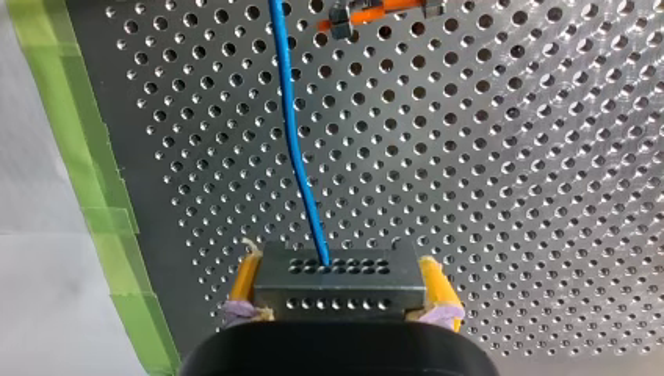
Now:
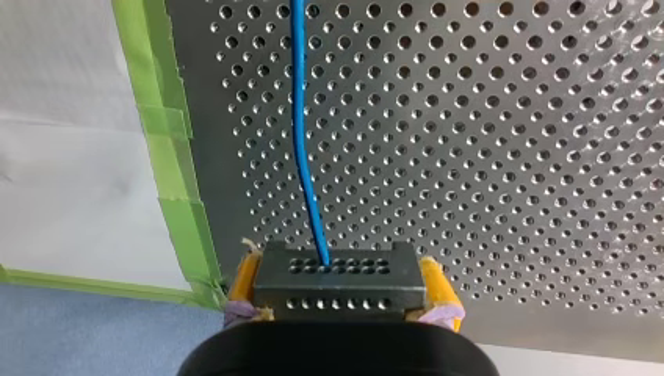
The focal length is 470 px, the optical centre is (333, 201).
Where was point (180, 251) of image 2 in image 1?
[138, 345]
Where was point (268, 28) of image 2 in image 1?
[203, 127]
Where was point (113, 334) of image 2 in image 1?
out of view
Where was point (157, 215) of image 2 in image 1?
[110, 311]
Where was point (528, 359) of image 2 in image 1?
out of view
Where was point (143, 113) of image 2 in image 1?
[87, 215]
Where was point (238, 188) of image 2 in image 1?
[191, 277]
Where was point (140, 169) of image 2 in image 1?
[88, 269]
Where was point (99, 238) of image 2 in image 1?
[53, 341]
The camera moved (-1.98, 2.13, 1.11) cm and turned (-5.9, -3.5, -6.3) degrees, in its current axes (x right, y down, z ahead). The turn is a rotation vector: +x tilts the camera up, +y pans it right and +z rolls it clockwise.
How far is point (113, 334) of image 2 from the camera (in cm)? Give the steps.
Same point in image 1: out of view, so can't triangulate
Depth by eye ≈ 64.1 cm
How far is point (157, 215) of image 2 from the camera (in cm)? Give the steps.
Same point in image 1: (110, 311)
Lens distortion: small
Corrected for the turn = (110, 311) rotated by (5.9, 3.5, 6.3) degrees = (140, 236)
Parallax in y = 236 − 215 = 21 px
Pixels from centre = 236 − 201 = 35 px
Depth = (focal length × move down − pixels from centre × move ahead) / parallax = (470 × 2.13 − 35 × 1.11) / 21 = (1001.1 − 38.85) / 21 = 962.25 / 21 = 45.8 cm
